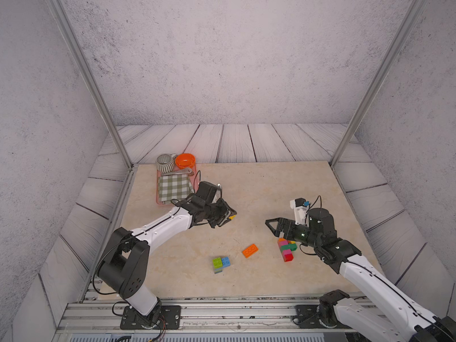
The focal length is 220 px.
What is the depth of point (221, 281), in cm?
83.1
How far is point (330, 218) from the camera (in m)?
0.603
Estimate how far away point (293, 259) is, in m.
0.871
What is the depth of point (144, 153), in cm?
122.2
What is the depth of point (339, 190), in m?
1.120
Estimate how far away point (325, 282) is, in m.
0.826
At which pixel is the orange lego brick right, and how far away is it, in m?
(250, 251), 0.902 m
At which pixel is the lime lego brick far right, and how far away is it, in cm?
(217, 262), 80.3 cm
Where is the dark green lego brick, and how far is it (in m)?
(290, 246), 0.891 m
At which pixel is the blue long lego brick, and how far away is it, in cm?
(226, 261), 82.5 cm
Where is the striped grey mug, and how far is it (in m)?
(164, 162), 1.227 m
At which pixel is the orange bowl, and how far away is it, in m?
(184, 161), 1.206 m
